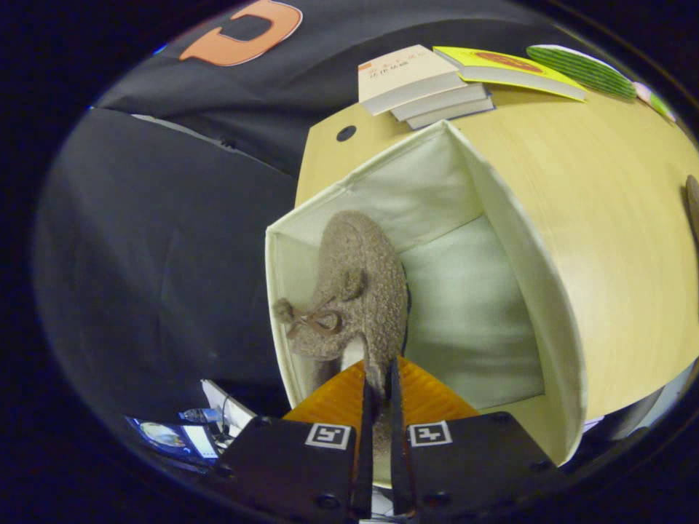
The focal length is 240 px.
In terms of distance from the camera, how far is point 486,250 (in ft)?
0.80

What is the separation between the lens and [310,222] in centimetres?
23.0

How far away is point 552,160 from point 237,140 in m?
0.87

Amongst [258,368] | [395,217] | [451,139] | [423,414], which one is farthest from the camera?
[258,368]

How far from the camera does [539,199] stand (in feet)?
0.70

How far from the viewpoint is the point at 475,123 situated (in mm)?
295

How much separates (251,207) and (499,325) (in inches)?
31.47

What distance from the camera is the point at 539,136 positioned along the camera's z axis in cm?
21.6

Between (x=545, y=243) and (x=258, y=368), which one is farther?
(x=258, y=368)

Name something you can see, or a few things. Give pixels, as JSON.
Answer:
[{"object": "yellow book", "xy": [510, 71]}, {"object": "fuzzy brown shoe", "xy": [357, 291]}, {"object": "pale wooden table", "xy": [604, 218]}]

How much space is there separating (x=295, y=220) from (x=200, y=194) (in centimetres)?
59.8

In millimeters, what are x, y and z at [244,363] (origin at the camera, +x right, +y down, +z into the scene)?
(-412, 432, 743)

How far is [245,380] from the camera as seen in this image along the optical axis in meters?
0.74

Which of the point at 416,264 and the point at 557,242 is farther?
the point at 416,264

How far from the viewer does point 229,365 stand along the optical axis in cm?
69.6

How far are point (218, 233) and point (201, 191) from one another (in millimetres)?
173

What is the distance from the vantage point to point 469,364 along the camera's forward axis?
21.7 cm

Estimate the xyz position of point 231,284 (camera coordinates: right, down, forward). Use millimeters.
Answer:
(-403, 86, 718)
